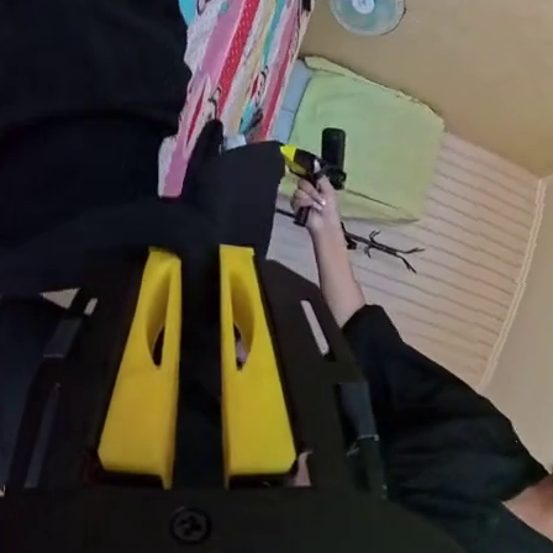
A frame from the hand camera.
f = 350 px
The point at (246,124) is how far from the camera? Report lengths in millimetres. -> About 960 millimetres from the camera.
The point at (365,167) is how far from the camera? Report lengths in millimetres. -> About 2094 millimetres from the camera.
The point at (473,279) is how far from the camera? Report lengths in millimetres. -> About 2519 millimetres from the camera.
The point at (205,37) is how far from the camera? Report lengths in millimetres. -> About 532 millimetres from the camera.
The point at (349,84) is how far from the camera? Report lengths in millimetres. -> About 1985 millimetres from the camera.
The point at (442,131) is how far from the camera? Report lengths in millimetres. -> About 2165 millimetres from the camera.
